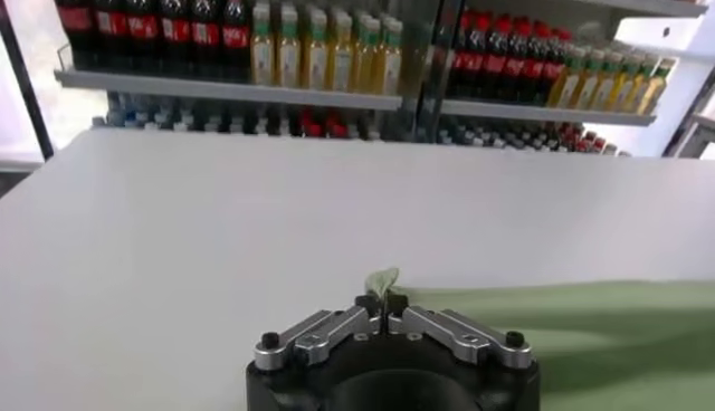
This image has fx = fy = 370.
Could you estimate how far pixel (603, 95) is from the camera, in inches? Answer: About 49.2 inches
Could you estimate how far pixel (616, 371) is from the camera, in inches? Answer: About 10.3 inches
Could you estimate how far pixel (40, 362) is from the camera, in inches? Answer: About 8.8 inches
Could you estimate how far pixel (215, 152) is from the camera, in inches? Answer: About 19.0 inches
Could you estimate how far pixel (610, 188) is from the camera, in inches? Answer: About 22.5 inches
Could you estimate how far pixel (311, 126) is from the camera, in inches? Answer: About 43.7 inches
